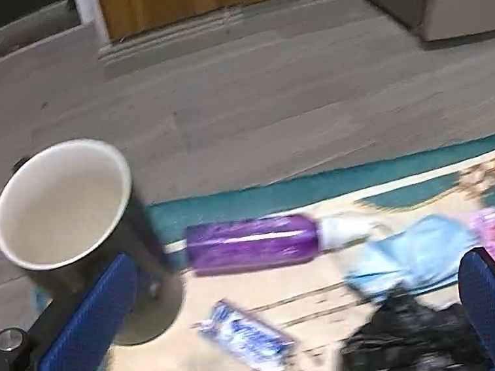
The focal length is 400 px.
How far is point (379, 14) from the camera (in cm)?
97.9
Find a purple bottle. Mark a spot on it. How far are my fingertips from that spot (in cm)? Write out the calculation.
Where the fingertips would meet: at (296, 251), depth: about 13.1 cm
Purple bottle: at (274, 241), depth: about 25.6 cm
Forward = object depth - fingertip depth = 25.6 - 13.1 = 12.5 cm
Right of the fingertips: about -1.4 cm
Down from the fingertips: about 2.7 cm
Straight-line distance = sqrt(forward^2 + right^2 + down^2) = sqrt(12.5^2 + (-1.4)^2 + 2.7^2) = 12.9 cm
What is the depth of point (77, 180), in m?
0.197
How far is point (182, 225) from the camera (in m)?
0.285
